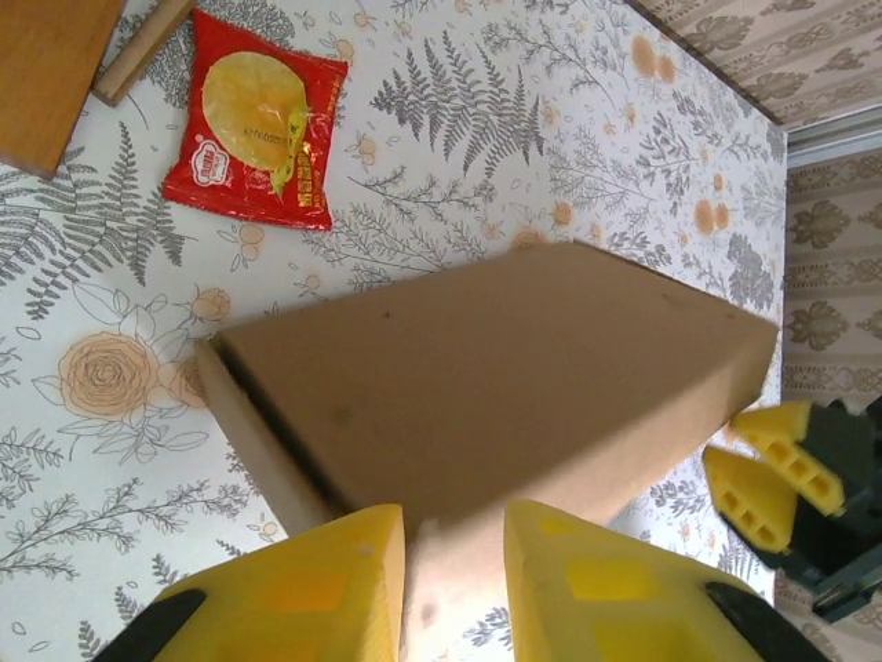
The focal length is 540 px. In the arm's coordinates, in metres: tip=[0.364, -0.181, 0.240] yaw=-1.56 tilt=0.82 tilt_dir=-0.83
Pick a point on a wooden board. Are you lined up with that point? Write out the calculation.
Wooden board: at (53, 40)
Spot straight below the gripper: (177, 426)
Offset right in the image ≈ -0.055 m
Offset up in the image ≈ 0.169 m
Image right, in the arm's axes = (cos(yaw), sin(yaw)) = (cos(-1.56), sin(-1.56)) = (0.011, -1.000)
Image up, in the arm's axes = (-sin(yaw), cos(yaw)) = (1.000, 0.011)
Move = offset right × image right + offset up × image up = -0.055 × (0.011, -1.000) + 0.169 × (1.000, 0.011) = (0.168, 0.057) m
New position = tip + move = (0.364, -0.181) + (0.168, 0.057) = (0.532, -0.124) m
Distance to move = √(0.168² + 0.057²) = 0.177 m
Lined up (within 0.02 m)? 0.177 ≥ 0.02, so no
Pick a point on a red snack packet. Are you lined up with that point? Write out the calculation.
Red snack packet: at (252, 162)
Spot straight below the gripper: (177, 426)
Offset right in the image ≈ 0.030 m
Offset up in the image ≈ 0.136 m
Image right, in the arm's axes = (cos(yaw), sin(yaw)) = (cos(-1.56), sin(-1.56)) = (0.011, -1.000)
Image up, in the arm's axes = (-sin(yaw), cos(yaw)) = (1.000, 0.011)
Move = offset right × image right + offset up × image up = 0.030 × (0.011, -1.000) + 0.136 × (1.000, 0.011) = (0.136, -0.029) m
New position = tip + move = (0.364, -0.181) + (0.136, -0.029) = (0.500, -0.210) m
Distance to move = √(0.136² + (-0.029)²) = 0.139 m
Lined up (within 0.02 m)? 0.139 ≥ 0.02, so no
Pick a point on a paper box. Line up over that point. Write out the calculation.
Paper box: at (553, 375)
Spot straight below the gripper: (177, 426)
Offset right in the image ≈ 0.123 m
Offset up in the image ≈ 0.023 m
Image right, in the arm's axes = (cos(yaw), sin(yaw)) = (cos(-1.56), sin(-1.56)) = (0.011, -1.000)
Image up, in the arm's axes = (-sin(yaw), cos(yaw)) = (1.000, 0.011)
Move = offset right × image right + offset up × image up = 0.123 × (0.011, -1.000) + 0.023 × (1.000, 0.011) = (0.024, -0.123) m
New position = tip + move = (0.364, -0.181) + (0.024, -0.123) = (0.388, -0.304) m
Distance to move = √(0.024² + (-0.123)²) = 0.125 m
Lined up before moving (within 0.02 m)? 0.125 ≥ 0.02, so no
